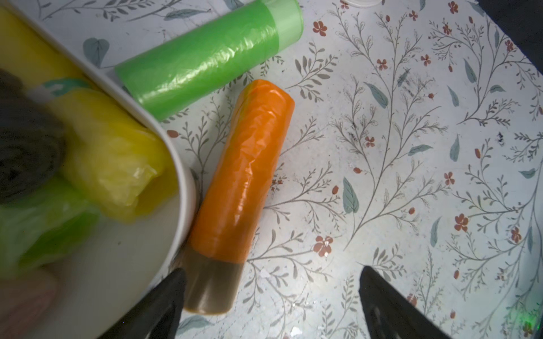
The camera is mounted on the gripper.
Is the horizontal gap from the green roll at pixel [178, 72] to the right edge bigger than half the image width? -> Yes.
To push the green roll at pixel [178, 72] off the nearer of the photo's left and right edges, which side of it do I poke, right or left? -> Right.
